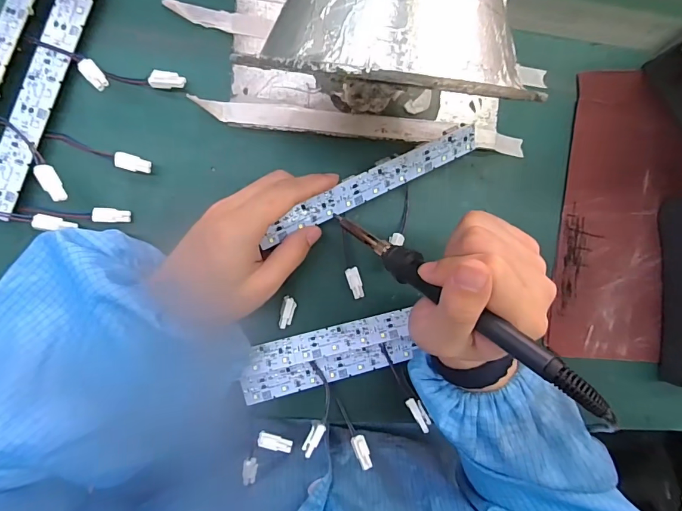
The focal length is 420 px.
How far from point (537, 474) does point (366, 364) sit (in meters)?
0.148

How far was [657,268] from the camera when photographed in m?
0.373

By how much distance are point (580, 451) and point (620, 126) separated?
281mm

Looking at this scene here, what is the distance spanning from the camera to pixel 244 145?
0.335 meters

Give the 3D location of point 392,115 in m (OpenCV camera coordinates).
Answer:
(0.043, -0.115, 0.346)

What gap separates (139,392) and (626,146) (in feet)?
1.485

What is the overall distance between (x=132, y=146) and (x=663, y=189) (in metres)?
0.456

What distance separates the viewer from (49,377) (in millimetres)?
269

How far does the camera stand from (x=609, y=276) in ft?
1.206

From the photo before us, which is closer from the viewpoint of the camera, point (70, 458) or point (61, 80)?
point (70, 458)

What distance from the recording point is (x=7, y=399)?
0.255 m

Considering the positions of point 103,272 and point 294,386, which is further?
point 294,386

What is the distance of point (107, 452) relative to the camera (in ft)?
0.945

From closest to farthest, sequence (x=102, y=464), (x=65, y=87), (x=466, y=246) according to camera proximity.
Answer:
(x=466, y=246), (x=102, y=464), (x=65, y=87)

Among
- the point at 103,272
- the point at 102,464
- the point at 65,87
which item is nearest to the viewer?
the point at 103,272

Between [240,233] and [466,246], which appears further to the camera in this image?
[240,233]

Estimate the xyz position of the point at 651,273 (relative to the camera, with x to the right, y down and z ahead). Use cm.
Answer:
(28.7, 1.7, 37.3)

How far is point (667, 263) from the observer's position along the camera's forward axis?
0.368 metres

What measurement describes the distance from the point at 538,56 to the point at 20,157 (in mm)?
422

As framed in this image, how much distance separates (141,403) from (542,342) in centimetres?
33.2

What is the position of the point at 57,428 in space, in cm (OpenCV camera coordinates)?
(-17.6, 10.8, 26.3)

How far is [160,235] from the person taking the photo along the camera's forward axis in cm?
33.6

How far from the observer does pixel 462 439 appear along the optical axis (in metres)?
0.290
